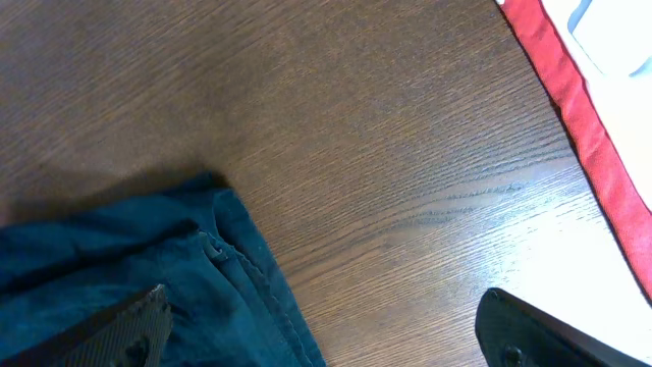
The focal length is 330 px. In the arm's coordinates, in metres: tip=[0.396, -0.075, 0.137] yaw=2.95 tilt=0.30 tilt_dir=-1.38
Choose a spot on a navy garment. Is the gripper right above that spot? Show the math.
Navy garment: pixel (175, 239)
Spot straight below the gripper: (347, 200)
Error right in the image ≈ -0.130 m
Error up in the image ≈ -0.032 m
Image right, in the arm's axes = (cos(yaw), sin(yaw)) = (cos(2.95), sin(2.95)) = (-0.982, 0.190)
Image up, in the arm's axes = (-sin(yaw), cos(yaw)) = (-0.190, -0.982)
Move = error right × image right + error up × image up = -0.130 × (-0.982, 0.190) + (-0.032) × (-0.190, -0.982) = (0.134, 0.007) m
Goal = tip + move = (0.396, -0.075) + (0.134, 0.007) = (0.530, -0.068) m
Length of the move = √(0.134² + 0.007²) = 0.134 m
Lined up (within 0.02 m)? 0.134 ≥ 0.02, so no
